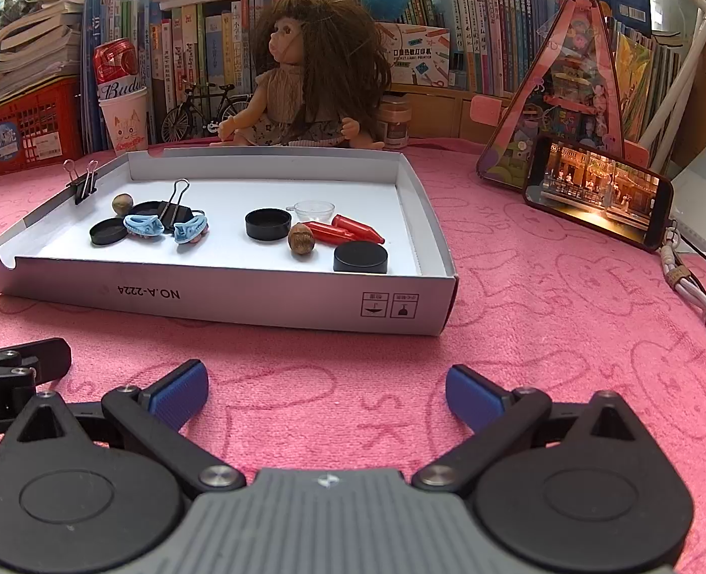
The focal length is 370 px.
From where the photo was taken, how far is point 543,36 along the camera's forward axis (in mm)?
478

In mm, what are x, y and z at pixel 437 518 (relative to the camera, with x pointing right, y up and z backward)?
(13, -34, -47)

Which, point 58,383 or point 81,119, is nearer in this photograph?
point 58,383

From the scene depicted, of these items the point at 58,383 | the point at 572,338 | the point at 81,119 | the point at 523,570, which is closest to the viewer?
the point at 523,570

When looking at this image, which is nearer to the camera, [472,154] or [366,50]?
[366,50]

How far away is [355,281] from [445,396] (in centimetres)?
6.5

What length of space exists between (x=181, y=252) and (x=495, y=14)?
22.83 inches

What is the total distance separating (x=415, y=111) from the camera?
0.51 metres

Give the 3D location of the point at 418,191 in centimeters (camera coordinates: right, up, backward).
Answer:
(5.0, 7.1, -27.5)

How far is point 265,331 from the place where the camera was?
0.18m

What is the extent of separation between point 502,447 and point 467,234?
0.24 meters

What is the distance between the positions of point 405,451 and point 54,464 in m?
0.12

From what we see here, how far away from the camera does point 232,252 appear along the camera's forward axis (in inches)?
9.52

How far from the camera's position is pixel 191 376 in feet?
0.39

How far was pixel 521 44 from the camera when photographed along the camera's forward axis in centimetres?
48.8

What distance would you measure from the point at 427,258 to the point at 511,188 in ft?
0.77

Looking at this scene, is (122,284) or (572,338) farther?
(572,338)

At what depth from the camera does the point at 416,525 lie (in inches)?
1.80

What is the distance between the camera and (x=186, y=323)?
18.0 cm

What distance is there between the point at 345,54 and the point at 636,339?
0.40m

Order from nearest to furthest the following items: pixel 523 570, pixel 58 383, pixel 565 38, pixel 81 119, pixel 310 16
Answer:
pixel 523 570, pixel 58 383, pixel 565 38, pixel 310 16, pixel 81 119

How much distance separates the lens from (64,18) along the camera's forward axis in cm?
34.1

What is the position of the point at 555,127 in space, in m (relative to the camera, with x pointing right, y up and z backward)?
(0.227, 0.173, -0.345)
